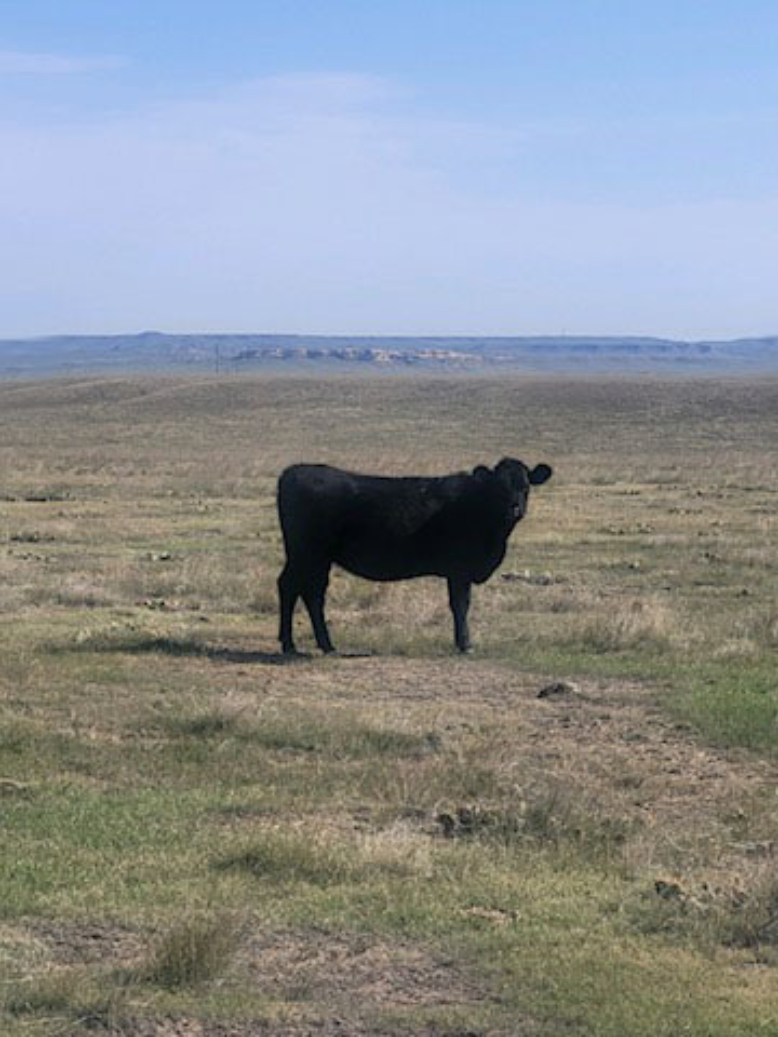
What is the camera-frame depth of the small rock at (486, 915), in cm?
845.3
